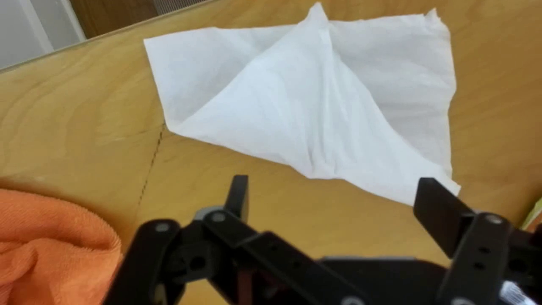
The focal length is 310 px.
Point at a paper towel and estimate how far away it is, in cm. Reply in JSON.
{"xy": [271, 110], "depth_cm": 22.3}
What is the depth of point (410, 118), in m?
0.232
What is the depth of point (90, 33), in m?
0.916
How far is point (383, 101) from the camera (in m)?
0.226
